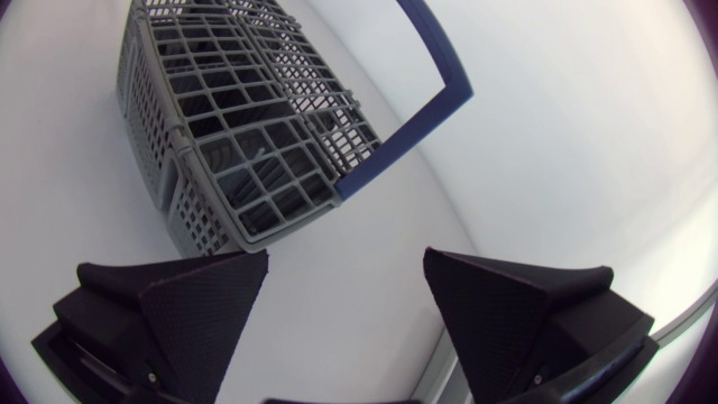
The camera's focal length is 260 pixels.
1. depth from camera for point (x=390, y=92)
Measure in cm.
59.9 cm
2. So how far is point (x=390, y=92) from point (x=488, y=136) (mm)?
261 mm
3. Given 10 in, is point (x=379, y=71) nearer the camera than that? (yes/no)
No
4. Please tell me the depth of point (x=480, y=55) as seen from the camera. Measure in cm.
46.1 cm
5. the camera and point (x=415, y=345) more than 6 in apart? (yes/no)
Yes
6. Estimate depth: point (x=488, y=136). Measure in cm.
51.9 cm
